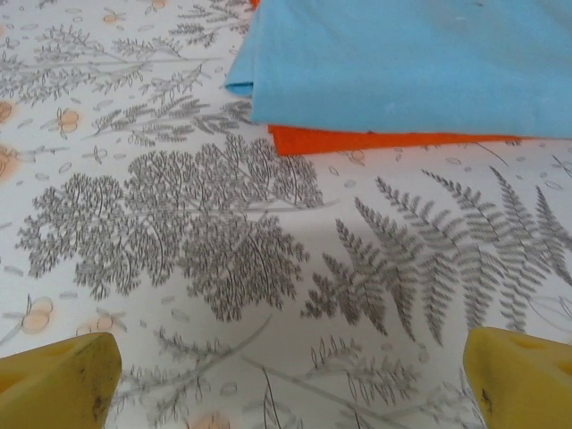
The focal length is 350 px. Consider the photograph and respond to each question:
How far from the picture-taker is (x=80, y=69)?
9.01 inches

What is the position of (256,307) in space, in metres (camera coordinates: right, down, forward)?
(-0.015, 0.043, 0.163)

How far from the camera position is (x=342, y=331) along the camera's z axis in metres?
0.16

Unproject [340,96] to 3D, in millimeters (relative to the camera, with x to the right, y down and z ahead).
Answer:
(26, -60, 176)

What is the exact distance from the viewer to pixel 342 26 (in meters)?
0.20

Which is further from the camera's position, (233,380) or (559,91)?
(559,91)

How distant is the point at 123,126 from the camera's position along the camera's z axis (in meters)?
0.21

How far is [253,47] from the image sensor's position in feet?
0.65

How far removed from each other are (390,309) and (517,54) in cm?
14.8

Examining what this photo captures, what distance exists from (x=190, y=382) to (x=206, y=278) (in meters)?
0.05

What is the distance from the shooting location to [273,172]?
0.654 feet

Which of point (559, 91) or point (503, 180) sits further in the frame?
point (503, 180)

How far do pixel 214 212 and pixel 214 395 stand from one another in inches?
3.42

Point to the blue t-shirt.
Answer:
(402, 63)

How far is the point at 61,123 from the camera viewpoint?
207 millimetres

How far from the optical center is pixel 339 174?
201mm

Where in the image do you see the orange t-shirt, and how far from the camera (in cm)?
(357,139), 19.9 cm

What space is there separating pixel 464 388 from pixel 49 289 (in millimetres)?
193

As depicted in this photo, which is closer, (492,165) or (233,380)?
(233,380)
